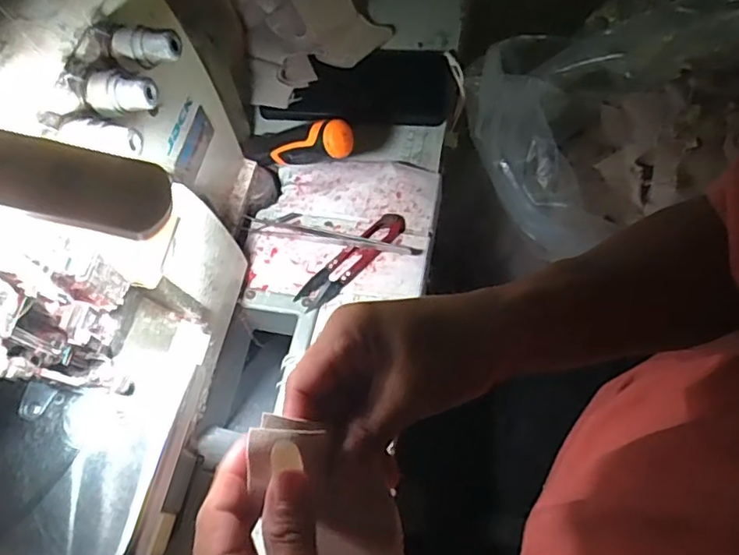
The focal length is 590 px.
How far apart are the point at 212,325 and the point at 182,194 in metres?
0.090

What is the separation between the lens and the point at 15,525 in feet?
0.937

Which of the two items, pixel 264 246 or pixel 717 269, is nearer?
pixel 717 269

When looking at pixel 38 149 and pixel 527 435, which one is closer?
pixel 38 149

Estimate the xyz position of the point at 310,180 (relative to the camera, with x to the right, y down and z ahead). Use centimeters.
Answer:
(-4.9, -8.1, 49.1)

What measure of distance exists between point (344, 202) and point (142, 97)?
20.5 centimetres

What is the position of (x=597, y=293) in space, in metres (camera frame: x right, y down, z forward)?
(0.118, 0.008, 0.302)

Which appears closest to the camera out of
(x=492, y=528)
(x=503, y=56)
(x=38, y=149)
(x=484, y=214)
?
(x=38, y=149)

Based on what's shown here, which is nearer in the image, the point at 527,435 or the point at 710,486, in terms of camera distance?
the point at 710,486

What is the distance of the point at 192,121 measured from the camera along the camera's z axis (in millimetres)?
393

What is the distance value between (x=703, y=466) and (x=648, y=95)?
14.12 inches

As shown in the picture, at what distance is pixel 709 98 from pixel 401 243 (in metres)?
0.278

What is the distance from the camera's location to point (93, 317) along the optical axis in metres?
0.303

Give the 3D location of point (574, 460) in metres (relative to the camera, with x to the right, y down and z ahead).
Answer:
(0.151, 0.134, 0.430)

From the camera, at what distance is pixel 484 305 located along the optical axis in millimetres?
269

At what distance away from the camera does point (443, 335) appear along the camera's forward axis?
0.256 m

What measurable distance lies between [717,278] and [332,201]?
27.6 cm

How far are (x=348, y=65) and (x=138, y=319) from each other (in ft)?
1.037

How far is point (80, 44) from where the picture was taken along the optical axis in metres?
0.301

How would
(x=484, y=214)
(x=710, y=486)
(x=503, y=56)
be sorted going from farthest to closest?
(x=484, y=214) > (x=503, y=56) > (x=710, y=486)

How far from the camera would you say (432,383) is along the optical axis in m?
0.250

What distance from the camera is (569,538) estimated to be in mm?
389

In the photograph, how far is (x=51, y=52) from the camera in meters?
0.285
